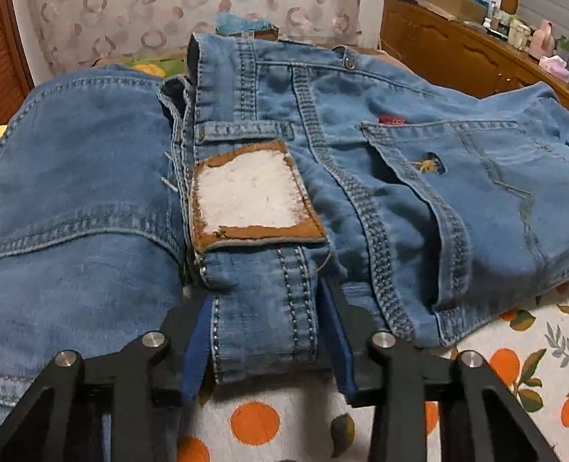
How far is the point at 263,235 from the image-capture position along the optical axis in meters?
0.114

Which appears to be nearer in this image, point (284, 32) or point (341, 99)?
point (341, 99)

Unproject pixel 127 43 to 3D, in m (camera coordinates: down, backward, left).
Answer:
(-1.145, -1.411, 0.957)

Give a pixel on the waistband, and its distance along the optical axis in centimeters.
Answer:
(264, 313), 10.5 centimeters

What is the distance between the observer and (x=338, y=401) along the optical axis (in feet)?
0.388

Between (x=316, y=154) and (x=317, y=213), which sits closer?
(x=317, y=213)

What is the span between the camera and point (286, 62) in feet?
0.602

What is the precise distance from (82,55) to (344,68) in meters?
1.993

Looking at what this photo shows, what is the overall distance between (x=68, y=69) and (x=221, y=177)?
2.083m

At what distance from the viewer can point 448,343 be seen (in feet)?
0.411

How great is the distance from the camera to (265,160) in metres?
0.148

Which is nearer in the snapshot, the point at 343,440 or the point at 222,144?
the point at 343,440

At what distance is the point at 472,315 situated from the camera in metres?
0.132

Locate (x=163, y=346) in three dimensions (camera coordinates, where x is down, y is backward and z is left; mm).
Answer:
(31, -72, 32)

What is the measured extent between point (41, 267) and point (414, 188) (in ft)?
0.581

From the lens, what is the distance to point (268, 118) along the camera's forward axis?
6.80 inches

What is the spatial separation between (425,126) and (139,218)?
0.183 meters

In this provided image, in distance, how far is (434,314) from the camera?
129 mm
